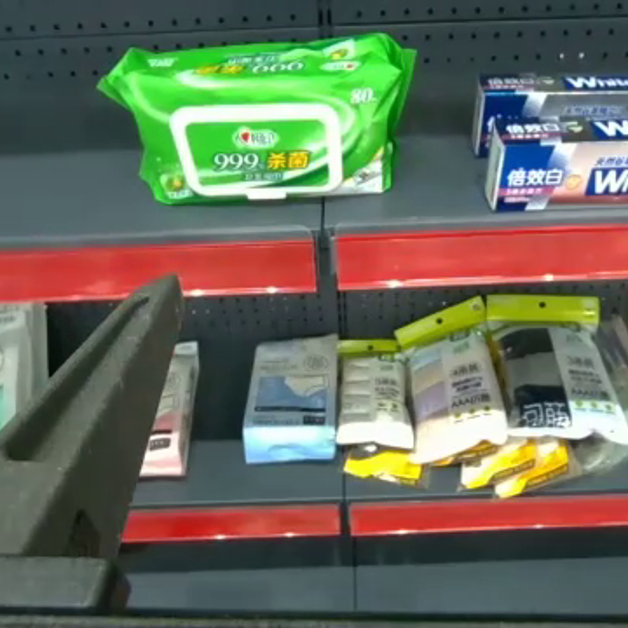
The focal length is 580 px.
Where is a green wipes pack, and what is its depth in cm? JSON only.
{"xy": [266, 116], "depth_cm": 38.8}
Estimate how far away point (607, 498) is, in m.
0.712
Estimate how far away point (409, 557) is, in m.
1.006
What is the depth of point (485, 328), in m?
0.844
